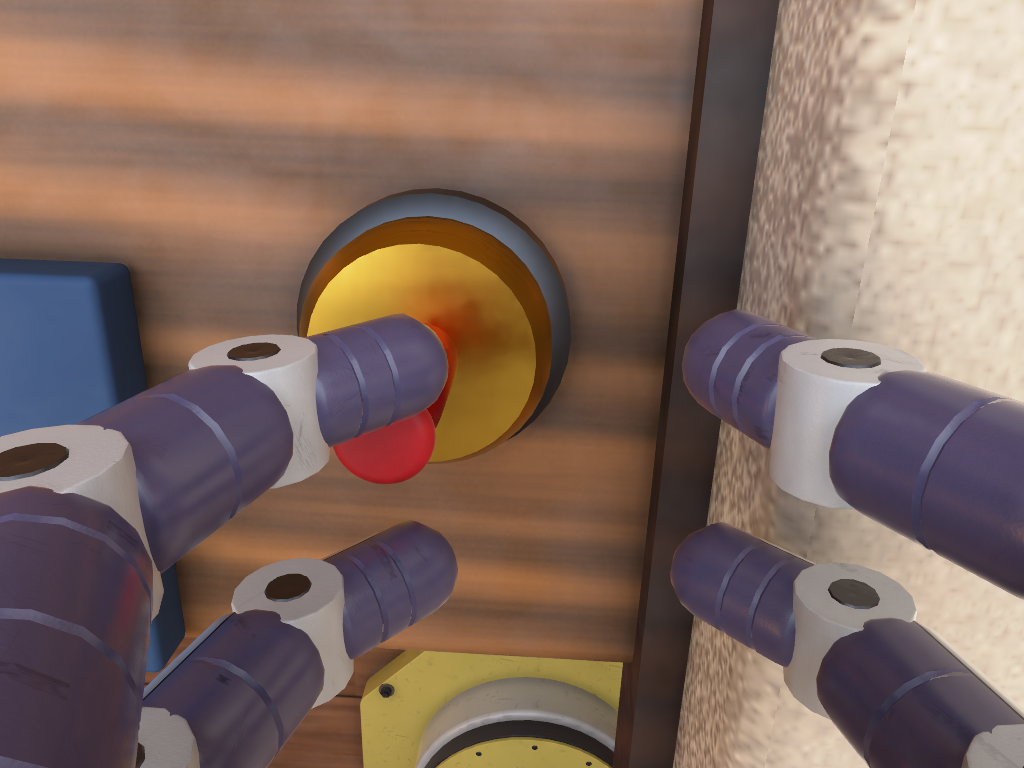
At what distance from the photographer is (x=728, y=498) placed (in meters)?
0.274

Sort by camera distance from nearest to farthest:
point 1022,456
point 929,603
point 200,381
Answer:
point 1022,456 < point 200,381 < point 929,603

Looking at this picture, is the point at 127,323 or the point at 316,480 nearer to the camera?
the point at 127,323

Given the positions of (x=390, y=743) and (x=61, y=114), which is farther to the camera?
(x=390, y=743)

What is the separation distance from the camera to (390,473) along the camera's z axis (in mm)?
207

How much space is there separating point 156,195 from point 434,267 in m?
0.120

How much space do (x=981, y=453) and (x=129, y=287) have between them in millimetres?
290

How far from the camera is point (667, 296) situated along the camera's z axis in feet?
0.968

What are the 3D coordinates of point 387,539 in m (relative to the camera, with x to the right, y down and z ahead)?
(-0.033, 0.041, 0.202)

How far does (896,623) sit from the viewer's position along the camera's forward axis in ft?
0.538

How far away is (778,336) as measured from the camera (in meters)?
0.164

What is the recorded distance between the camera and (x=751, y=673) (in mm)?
246

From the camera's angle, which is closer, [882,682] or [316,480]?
[882,682]

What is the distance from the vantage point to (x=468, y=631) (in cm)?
35.8

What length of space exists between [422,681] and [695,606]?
44.49 inches

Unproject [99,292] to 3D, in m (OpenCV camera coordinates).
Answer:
(-0.150, -0.033, 0.280)

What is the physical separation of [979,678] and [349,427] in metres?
0.137

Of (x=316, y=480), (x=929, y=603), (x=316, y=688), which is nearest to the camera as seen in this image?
(x=316, y=688)

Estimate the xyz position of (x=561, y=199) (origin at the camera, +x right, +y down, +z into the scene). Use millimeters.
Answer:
(18, -68, 284)

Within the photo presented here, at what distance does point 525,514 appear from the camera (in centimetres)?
33.3

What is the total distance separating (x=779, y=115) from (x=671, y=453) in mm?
127

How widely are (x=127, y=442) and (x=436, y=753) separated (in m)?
1.192

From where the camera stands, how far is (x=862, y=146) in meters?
0.184
